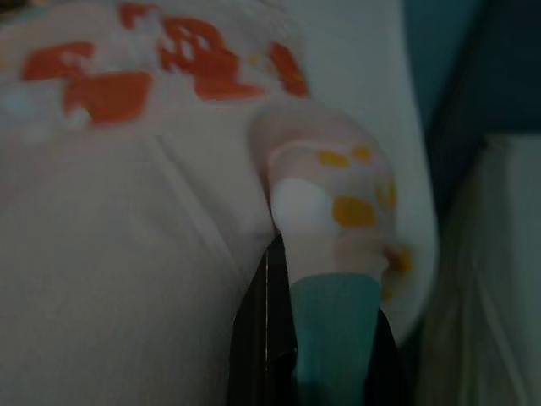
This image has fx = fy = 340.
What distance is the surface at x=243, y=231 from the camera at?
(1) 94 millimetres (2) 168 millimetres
(1)
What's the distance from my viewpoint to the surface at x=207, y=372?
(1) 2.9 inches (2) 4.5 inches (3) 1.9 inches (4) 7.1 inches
(1)
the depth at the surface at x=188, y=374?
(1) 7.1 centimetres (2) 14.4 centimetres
(1)
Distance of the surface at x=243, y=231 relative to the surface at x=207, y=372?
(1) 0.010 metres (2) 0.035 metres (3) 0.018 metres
(2)
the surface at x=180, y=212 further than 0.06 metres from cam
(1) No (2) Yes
(2)
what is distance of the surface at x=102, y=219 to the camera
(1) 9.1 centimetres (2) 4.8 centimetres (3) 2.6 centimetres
(1)
